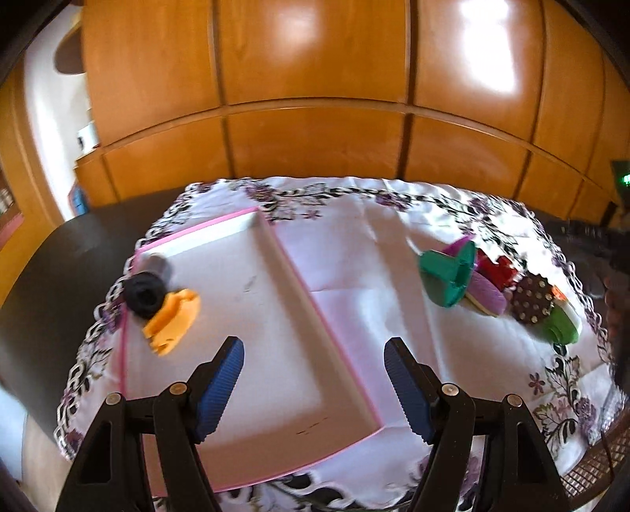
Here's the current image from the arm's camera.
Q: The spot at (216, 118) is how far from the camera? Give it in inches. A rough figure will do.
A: Maybe 16 in.
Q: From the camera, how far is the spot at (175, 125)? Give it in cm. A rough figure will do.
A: 40 cm.
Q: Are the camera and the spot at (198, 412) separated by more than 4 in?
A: No
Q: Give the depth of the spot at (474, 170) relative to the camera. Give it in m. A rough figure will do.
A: The depth is 0.47 m.
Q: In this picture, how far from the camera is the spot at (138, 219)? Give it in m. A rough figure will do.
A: It's 0.40 m away.
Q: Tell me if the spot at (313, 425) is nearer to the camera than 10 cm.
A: No
